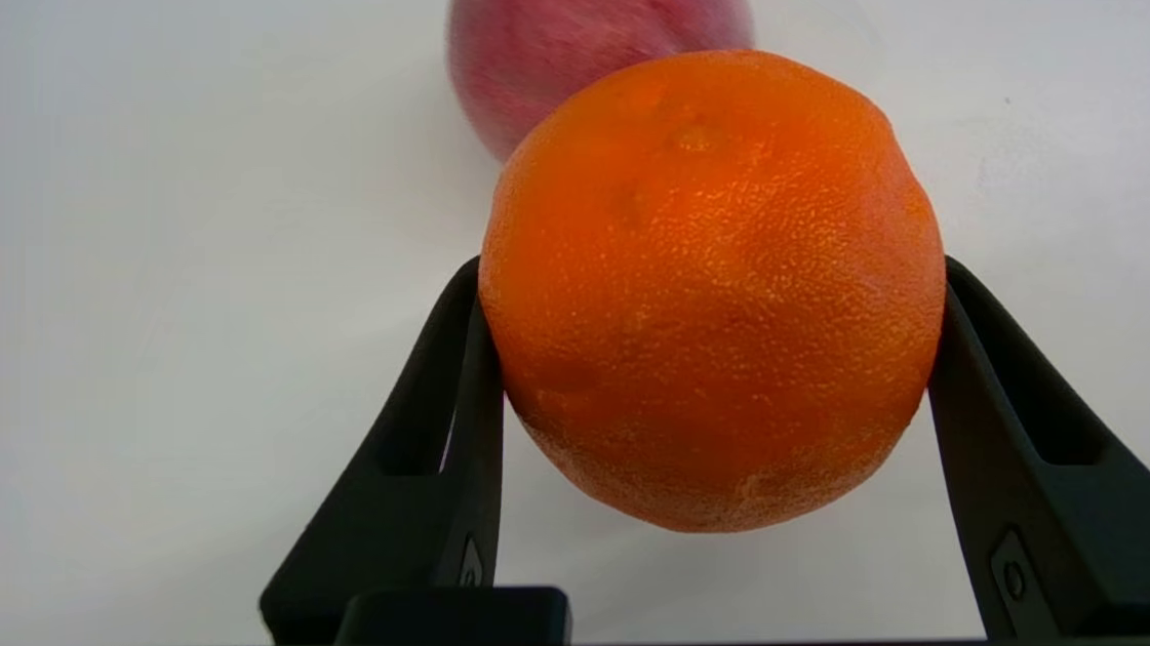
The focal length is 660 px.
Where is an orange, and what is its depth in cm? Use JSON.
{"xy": [713, 263], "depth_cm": 7.8}
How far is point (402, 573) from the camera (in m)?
0.07
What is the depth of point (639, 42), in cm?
13.0
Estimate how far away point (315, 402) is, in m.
0.19
